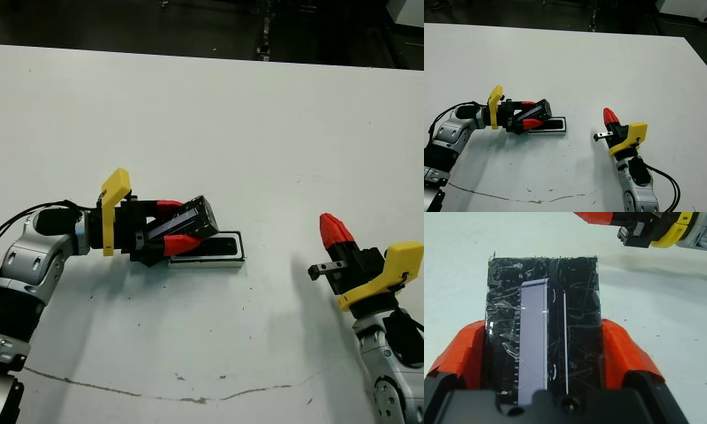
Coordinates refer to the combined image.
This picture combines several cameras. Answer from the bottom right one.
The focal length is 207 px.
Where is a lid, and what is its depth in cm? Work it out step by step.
Pixel: (542, 337)
Edges: (487, 331), (601, 331)
Size in the image = 601 - 487 = 114 px
Physical size ~ 6.1 cm
Distance = focal length * physical size / size in the image = 207 * 6.1 / 114 = 11.1 cm
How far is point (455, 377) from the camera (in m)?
0.079
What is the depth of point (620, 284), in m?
0.244
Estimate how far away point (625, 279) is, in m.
0.254
